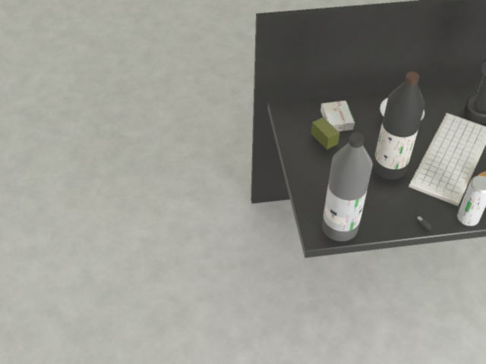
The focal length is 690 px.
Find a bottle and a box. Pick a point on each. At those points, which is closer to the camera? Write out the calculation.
Bottle: pixel (399, 129), depth ~ 165.6 cm
Box: pixel (325, 133), depth ~ 183.6 cm
Comparison: 165.6 < 183.6
Closer: bottle
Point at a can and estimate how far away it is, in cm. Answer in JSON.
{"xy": [473, 202], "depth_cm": 162.6}
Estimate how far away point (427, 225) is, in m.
1.677
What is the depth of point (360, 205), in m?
1.576
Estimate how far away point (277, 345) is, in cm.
221.0
